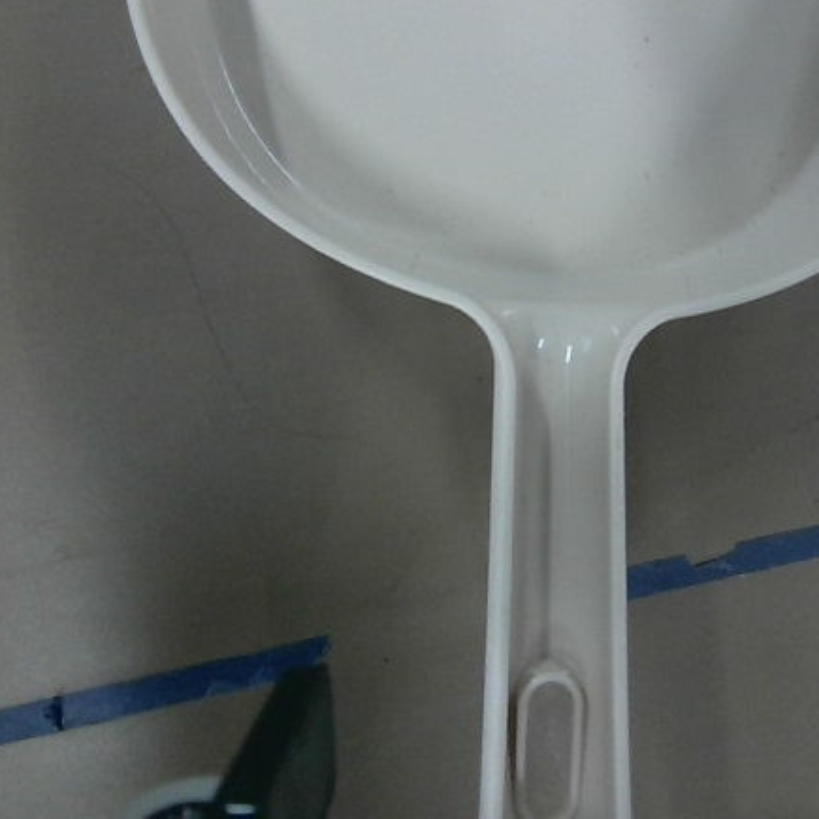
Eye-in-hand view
What's the forward offset of the dustpan handle at pixel 556,537 from the fingertips along the tool axis? No need to be exact. Say it as you would aloud.
=> Thirty-eight millimetres.
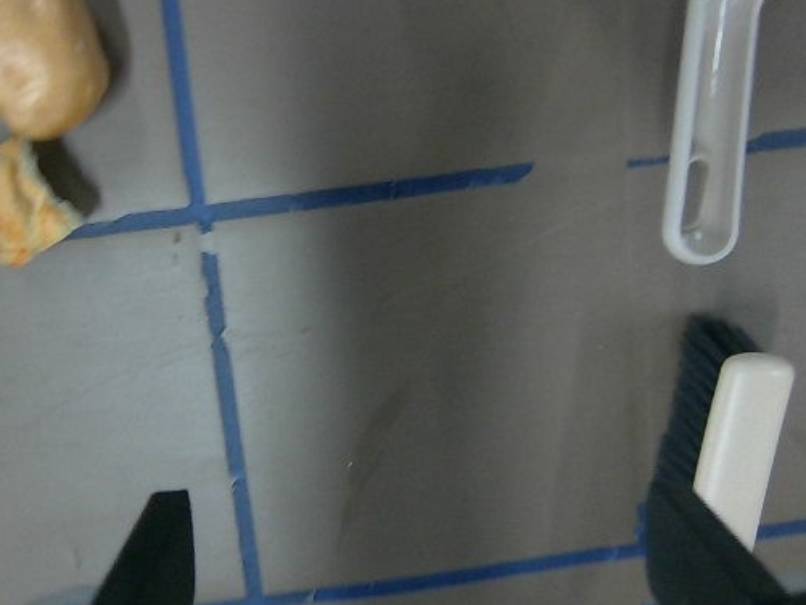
What's the forward offset of the roll at pixel 23,37 from the fingertips along the tool axis? No need to be exact. Say it as you would aloud.
=> One hundred ninety-six millimetres.
